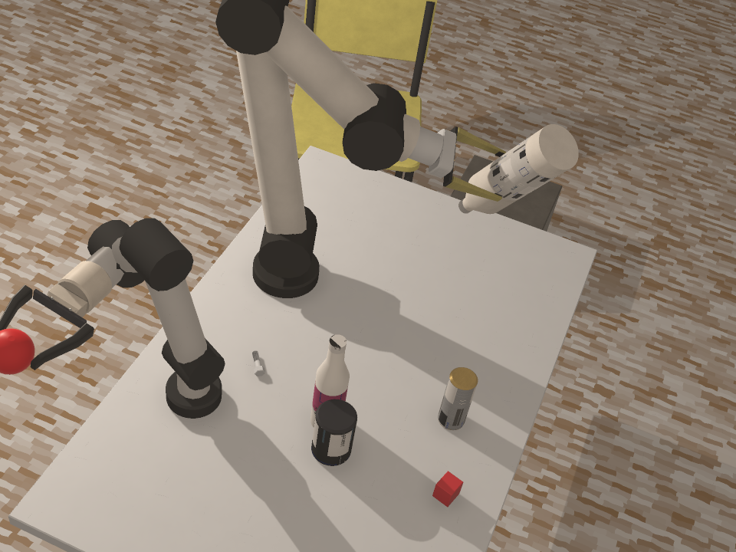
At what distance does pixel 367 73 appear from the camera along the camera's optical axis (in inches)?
163.72

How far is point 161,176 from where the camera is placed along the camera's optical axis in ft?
11.509

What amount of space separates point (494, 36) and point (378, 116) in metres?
3.070

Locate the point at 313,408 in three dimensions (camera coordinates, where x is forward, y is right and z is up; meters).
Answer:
(1.731, -0.100, -0.244)

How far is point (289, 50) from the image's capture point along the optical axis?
1.581 m

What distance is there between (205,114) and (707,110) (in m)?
2.256

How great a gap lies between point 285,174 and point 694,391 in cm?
187.3

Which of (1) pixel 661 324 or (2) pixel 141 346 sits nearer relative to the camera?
(2) pixel 141 346

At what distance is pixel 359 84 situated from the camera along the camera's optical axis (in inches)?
64.60

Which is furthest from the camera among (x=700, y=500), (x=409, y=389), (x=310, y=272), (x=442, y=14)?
(x=442, y=14)

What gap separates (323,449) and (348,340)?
310 millimetres

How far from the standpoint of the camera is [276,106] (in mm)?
1681

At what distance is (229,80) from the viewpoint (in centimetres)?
399.1

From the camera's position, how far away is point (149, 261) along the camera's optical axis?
140.6 centimetres

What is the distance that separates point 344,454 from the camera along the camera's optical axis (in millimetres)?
1692

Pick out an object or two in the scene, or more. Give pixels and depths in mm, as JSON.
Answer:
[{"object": "bolt", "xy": [258, 367], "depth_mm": 1825}, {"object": "block", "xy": [448, 488], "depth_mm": 1658}]

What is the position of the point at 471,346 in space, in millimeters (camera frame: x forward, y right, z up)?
(1955, 215, -146)

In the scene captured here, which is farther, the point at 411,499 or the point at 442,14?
the point at 442,14
